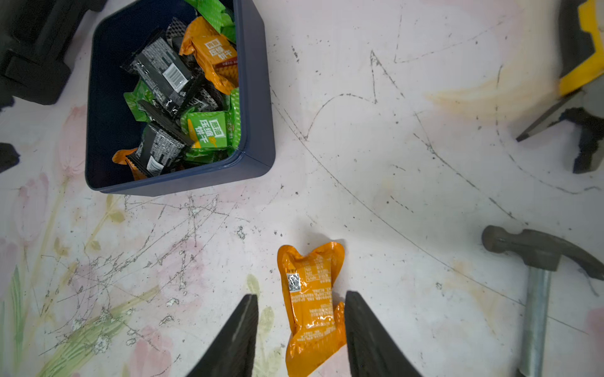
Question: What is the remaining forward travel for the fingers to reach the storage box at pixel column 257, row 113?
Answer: 5.2 inches.

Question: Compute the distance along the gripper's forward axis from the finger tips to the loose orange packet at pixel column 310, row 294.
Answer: 2.0 inches.

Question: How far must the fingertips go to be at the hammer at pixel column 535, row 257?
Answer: 6.4 inches.

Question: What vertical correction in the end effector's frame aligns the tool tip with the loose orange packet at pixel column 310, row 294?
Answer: 2.3 inches down.

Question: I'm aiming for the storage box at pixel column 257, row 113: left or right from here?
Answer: Left.

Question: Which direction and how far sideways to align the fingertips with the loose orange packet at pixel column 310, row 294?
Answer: 0.3 inches to the right.

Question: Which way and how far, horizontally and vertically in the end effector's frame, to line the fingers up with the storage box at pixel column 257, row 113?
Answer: 1.5 inches to the left / 2.2 inches up.

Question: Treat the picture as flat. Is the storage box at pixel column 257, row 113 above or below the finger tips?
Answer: Above.

